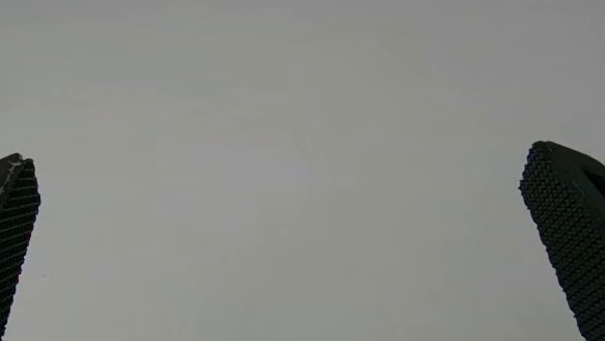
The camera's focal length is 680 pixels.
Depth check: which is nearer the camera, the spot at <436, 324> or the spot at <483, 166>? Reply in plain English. Going with the spot at <436, 324>.
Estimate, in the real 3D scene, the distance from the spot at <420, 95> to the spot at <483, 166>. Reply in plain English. The distance is about 70 millimetres.
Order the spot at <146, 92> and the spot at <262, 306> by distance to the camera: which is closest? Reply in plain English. The spot at <262, 306> is nearer the lens.
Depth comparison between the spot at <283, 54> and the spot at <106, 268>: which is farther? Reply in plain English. It's the spot at <283, 54>.
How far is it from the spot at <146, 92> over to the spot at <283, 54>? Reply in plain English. ~98 millimetres
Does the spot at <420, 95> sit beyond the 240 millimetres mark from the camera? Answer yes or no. Yes
